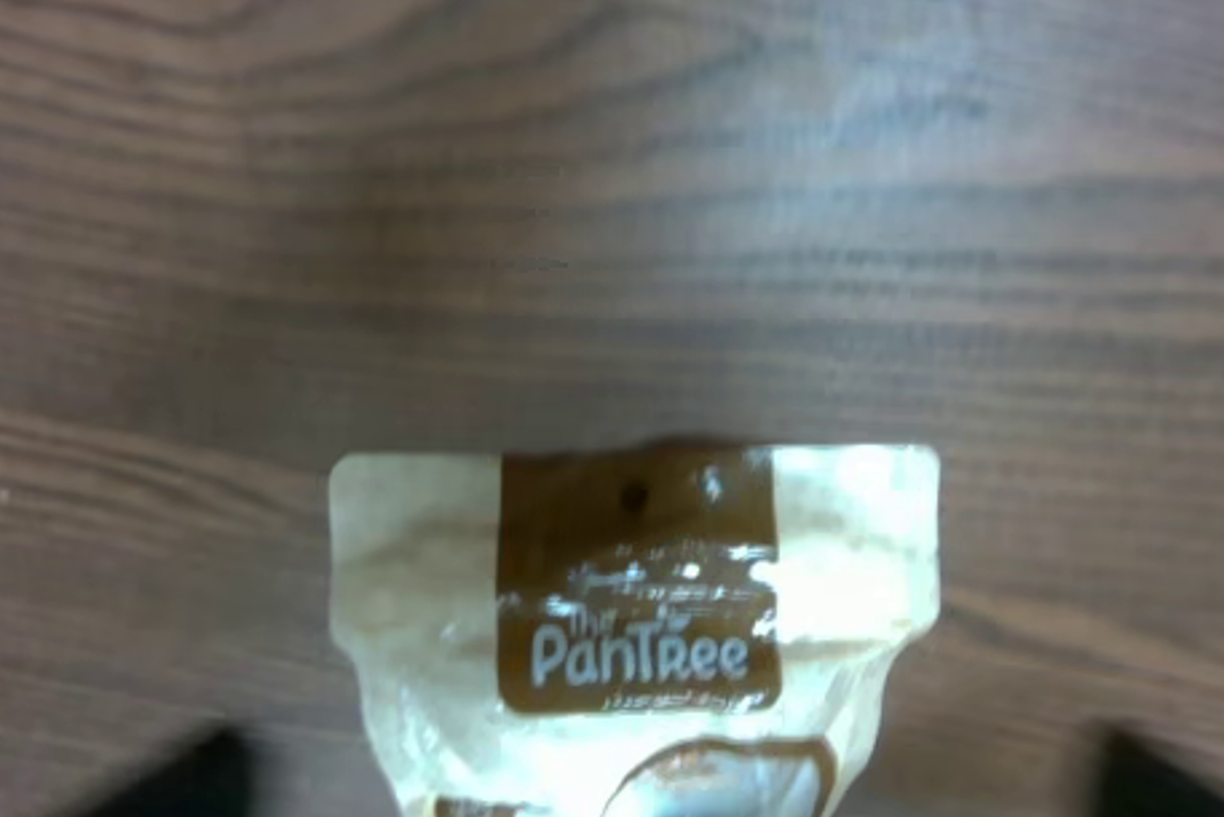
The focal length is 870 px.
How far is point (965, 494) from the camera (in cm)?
22.9
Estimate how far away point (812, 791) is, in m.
0.239
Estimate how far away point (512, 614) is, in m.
0.213
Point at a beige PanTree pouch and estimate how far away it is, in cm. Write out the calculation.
Position in the image: (628, 617)
Edge pixels: (363, 697), (883, 691)
Apparent size = √((883 - 363)² + (697 - 691)²) = 520 px
True size ≈ 13.9 cm
Depth = focal length × true size / apparent size = 870 × 13.9 / 520 = 23.3 cm
